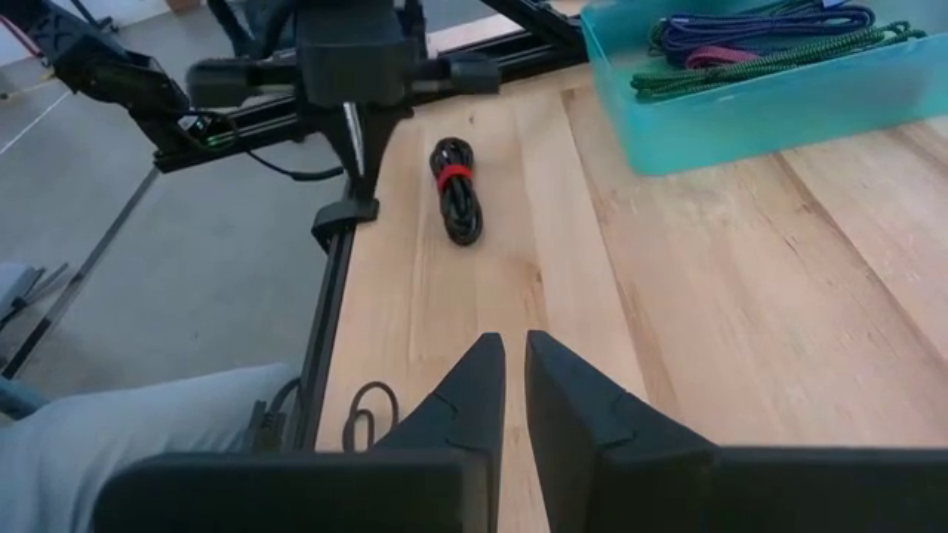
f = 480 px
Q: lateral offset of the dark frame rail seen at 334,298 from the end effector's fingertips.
Left: 11.5 centimetres.

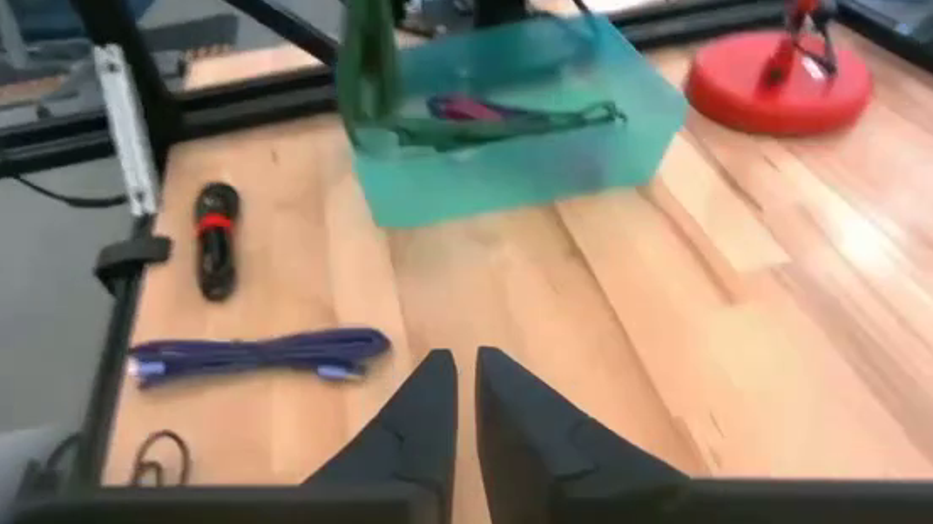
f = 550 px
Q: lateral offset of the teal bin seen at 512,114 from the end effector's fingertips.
Right: 7.6 centimetres.

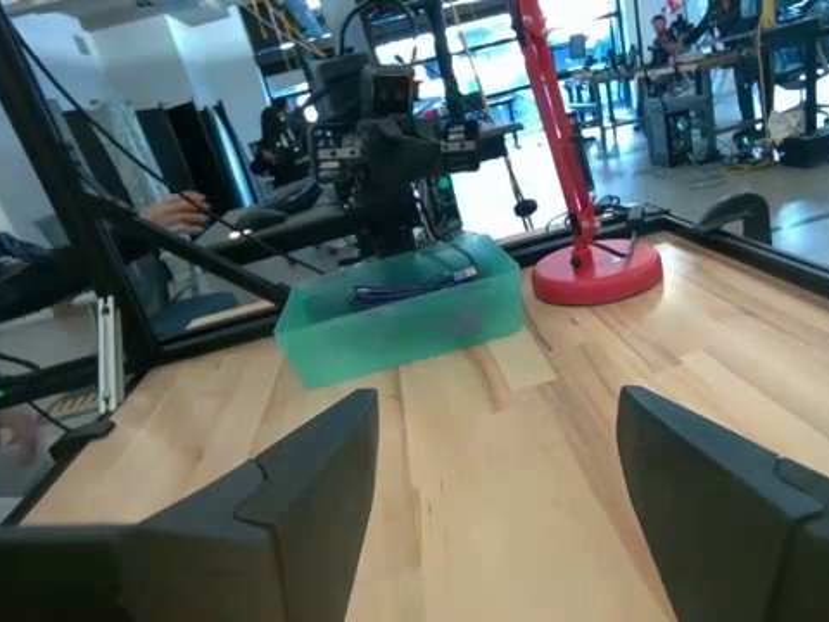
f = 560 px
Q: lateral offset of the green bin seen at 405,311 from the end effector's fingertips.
Left: 5.6 centimetres.

